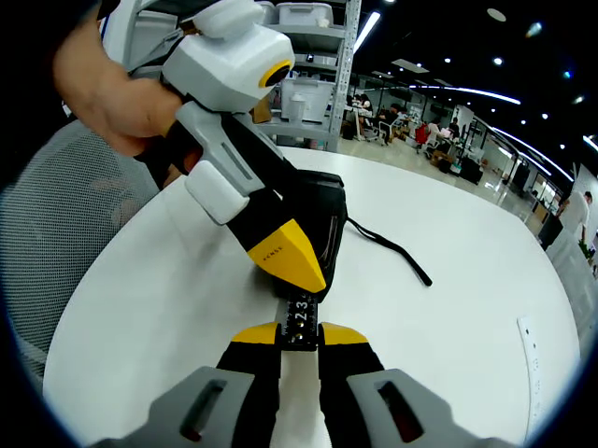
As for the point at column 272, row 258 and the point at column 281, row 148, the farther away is the point at column 281, row 148.
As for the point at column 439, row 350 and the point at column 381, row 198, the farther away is the point at column 381, row 198.
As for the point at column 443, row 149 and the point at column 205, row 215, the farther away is the point at column 443, row 149.
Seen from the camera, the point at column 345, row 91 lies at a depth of 29.0 inches.
